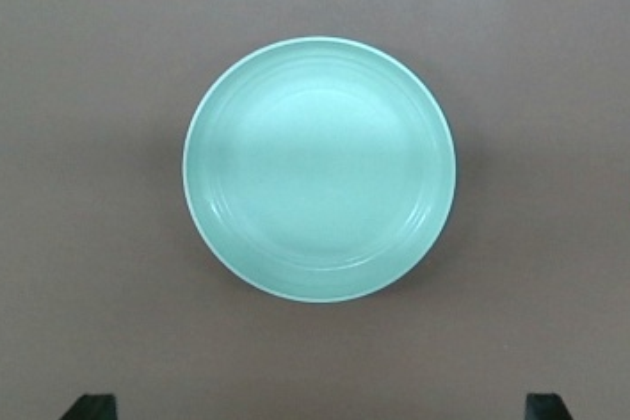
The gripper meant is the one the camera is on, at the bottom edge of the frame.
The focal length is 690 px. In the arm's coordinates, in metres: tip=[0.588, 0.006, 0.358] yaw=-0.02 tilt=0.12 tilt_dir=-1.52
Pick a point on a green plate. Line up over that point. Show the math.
Green plate: at (319, 157)
Spot straight below the gripper: (348, 132)
Gap right in the image ≈ -0.023 m
Gap up in the image ≈ -0.017 m
Image right, in the arm's axes = (cos(yaw), sin(yaw)) = (cos(-0.02), sin(-0.02)) = (1.000, -0.020)
Image up, in the arm's axes = (-sin(yaw), cos(yaw)) = (0.020, 1.000)
Move = gap right · image right + gap up · image up = -0.023 · (1.000, -0.020) + (-0.017) · (0.020, 1.000) = (-0.023, -0.017) m
Goal = tip + move = (0.588, 0.006) + (-0.023, -0.017) = (0.565, -0.011) m
Distance to move = √((-0.023)² + (-0.017)²) = 0.029 m
Lined up before moving (within 0.02 m)? 0.029 ≥ 0.02, so no
